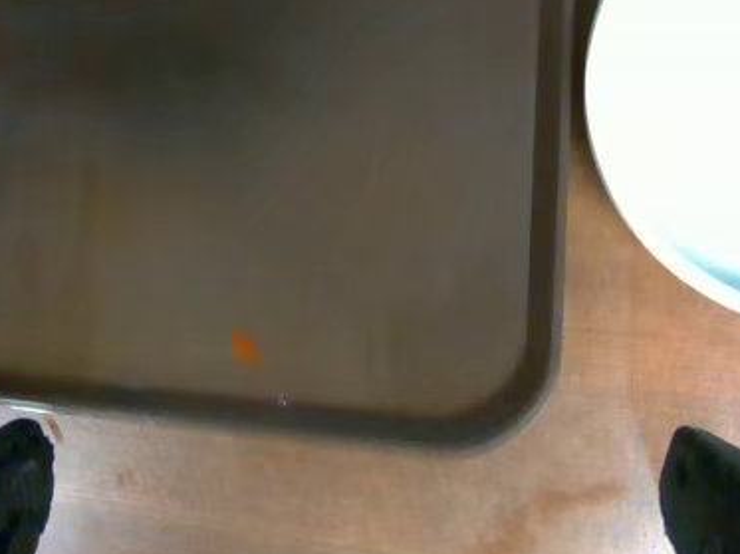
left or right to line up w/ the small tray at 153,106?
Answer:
left
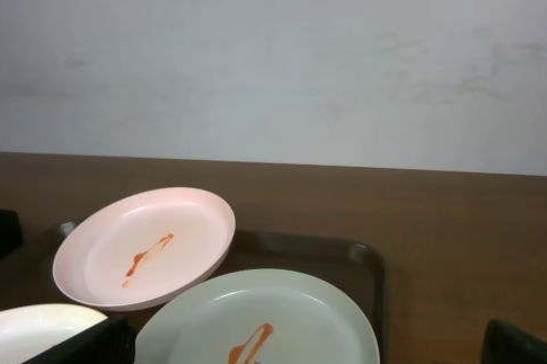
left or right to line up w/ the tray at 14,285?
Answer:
left
